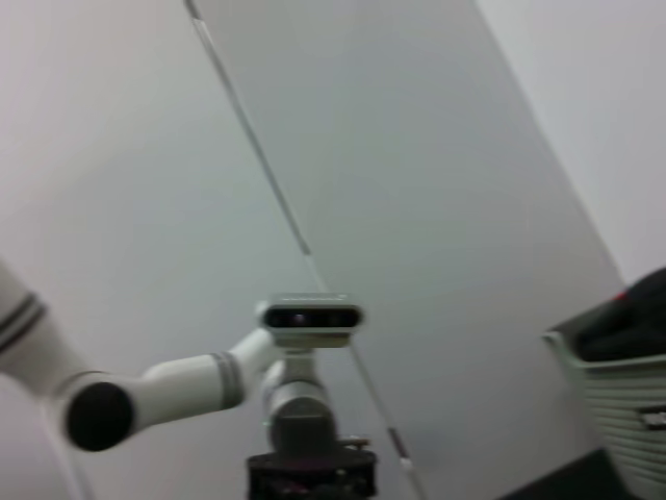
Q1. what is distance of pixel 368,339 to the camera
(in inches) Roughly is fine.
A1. Maybe 33 in.

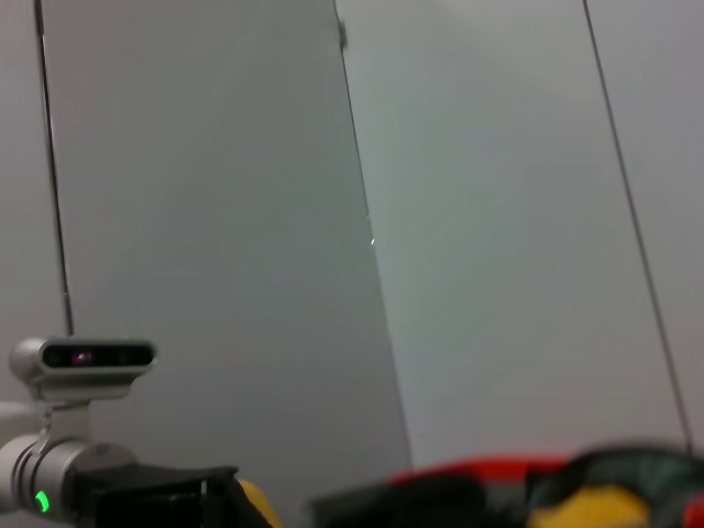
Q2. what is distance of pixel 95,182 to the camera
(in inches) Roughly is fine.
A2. Maybe 31 in.

